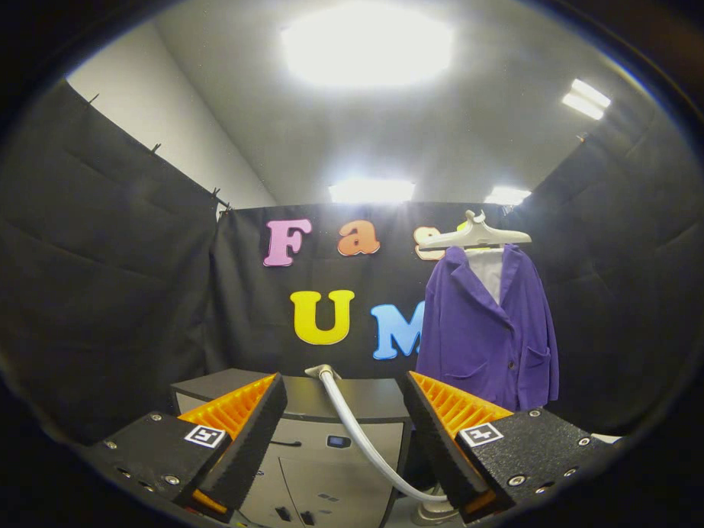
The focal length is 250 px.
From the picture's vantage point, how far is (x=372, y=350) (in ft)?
3.581

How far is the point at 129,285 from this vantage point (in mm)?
656

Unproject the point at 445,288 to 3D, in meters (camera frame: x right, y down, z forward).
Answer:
(0.248, 0.074, 0.630)

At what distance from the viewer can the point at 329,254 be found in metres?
1.306

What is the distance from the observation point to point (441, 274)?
0.656 metres

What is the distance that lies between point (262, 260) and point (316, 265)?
0.927ft

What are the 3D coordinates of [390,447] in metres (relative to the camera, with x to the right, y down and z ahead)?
(0.076, 0.390, 0.339)

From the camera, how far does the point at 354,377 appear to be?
1031mm

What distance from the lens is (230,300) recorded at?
1.107 m

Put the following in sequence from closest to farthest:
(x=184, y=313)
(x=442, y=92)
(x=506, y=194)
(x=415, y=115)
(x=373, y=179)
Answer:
(x=184, y=313)
(x=442, y=92)
(x=415, y=115)
(x=373, y=179)
(x=506, y=194)

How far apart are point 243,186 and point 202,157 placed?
76.5 centimetres

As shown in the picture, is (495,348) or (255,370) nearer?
(495,348)

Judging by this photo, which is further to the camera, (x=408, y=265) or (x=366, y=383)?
(x=408, y=265)

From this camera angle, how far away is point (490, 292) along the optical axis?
614 millimetres

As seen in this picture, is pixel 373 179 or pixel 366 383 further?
pixel 373 179

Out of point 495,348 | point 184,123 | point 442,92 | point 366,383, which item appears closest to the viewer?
point 495,348

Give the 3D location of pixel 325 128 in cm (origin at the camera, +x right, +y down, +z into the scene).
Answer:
(-23.0, -141.6, 195.6)

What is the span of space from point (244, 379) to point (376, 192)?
3.193 metres

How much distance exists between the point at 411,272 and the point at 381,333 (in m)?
0.384

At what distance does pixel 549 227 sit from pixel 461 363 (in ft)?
3.208

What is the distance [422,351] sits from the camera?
61.0 centimetres

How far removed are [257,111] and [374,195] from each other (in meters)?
2.173

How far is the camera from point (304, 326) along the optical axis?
113.0cm
